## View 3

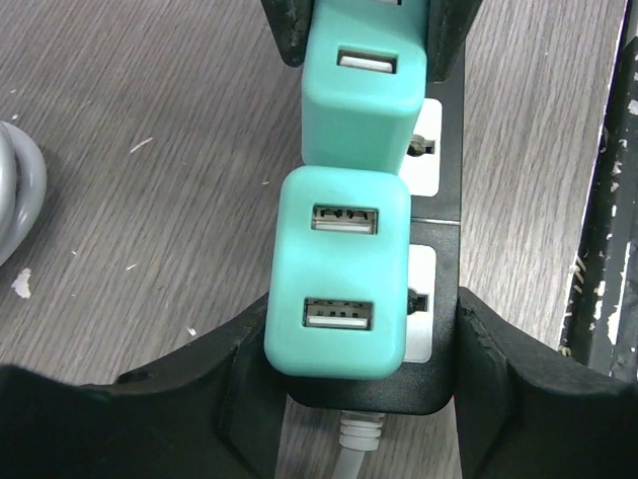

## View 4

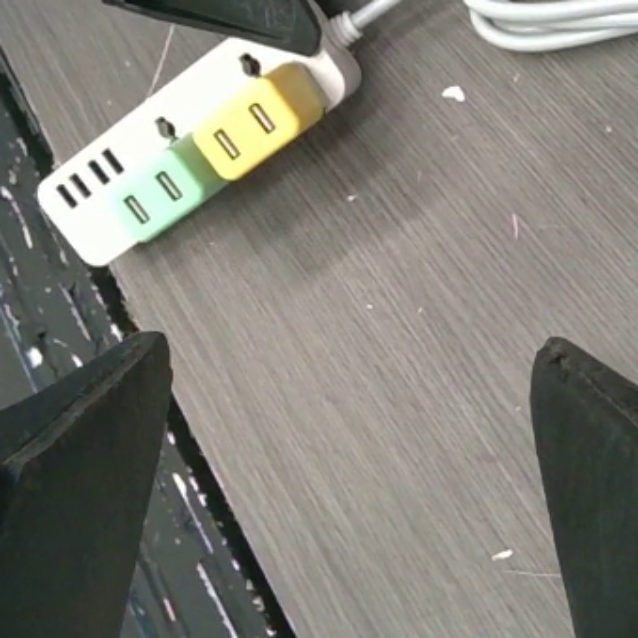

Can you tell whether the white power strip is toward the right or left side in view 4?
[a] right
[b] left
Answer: [b]
